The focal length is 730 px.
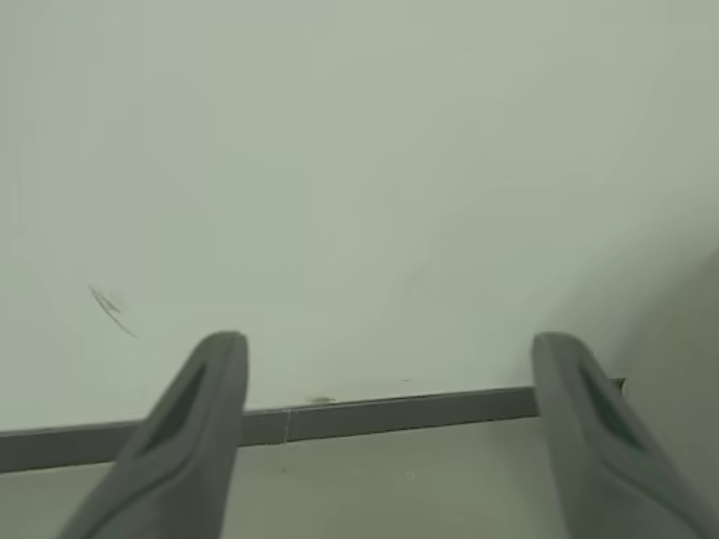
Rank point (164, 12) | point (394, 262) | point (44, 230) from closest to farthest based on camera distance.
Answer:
point (164, 12) → point (44, 230) → point (394, 262)

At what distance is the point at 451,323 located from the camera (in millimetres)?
695

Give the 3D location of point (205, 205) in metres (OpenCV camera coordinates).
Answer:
(-0.116, -0.049, 0.557)

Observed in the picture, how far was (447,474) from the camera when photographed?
72.3cm

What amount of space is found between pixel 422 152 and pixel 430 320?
18.4cm

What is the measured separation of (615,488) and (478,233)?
56.7 cm

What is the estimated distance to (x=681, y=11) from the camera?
21.41 inches

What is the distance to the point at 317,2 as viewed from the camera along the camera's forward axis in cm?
48.1

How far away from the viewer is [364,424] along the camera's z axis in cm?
74.9

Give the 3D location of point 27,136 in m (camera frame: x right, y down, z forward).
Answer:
(-0.223, -0.090, 0.494)

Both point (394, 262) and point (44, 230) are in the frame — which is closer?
point (44, 230)

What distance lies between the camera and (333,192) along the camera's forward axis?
1.889 feet

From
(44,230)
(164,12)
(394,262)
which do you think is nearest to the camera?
(164,12)

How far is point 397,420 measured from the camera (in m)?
0.757

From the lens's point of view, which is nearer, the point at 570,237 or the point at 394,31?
the point at 394,31

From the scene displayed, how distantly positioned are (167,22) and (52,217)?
17.0 centimetres

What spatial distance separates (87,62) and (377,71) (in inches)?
7.71

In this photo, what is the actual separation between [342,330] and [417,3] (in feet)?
0.993

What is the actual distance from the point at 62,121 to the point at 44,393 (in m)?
0.259

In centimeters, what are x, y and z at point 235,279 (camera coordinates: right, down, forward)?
(-10.1, 0.8, 60.5)

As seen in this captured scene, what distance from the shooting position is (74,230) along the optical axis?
1.788ft

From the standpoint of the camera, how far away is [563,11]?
52.3 centimetres

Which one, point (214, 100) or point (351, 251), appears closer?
point (214, 100)
